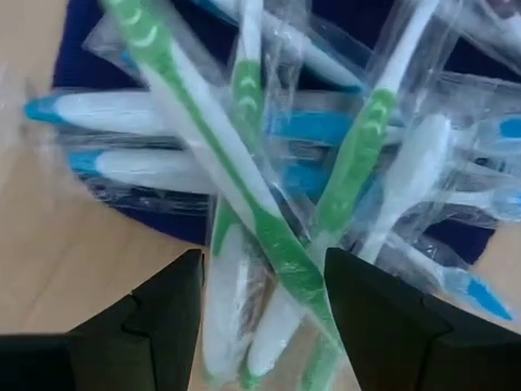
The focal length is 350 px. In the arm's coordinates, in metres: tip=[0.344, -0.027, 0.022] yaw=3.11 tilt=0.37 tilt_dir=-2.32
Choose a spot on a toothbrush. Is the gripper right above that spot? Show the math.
Toothbrush: pixel (189, 104)
Spot straight below the gripper: (255, 255)
Error right in the image ≈ -0.022 m
Error up in the image ≈ 0.047 m
Image right, in the arm's axes = (cos(yaw), sin(yaw)) = (cos(3.11), sin(3.11)) = (-1.000, 0.032)
Image up, in the arm's axes = (-sin(yaw), cos(yaw)) = (-0.032, -1.000)
Move = error right × image right + error up × image up = -0.022 × (-1.000, 0.032) + 0.047 × (-0.032, -1.000) = (0.020, -0.048) m
New position = tip + move = (0.344, -0.027) + (0.020, -0.048) = (0.364, -0.075) m
Distance to move = √(0.020² + (-0.048)²) = 0.052 m
Lined up (within 0.02 m)? 0.052 ≥ 0.02, so no
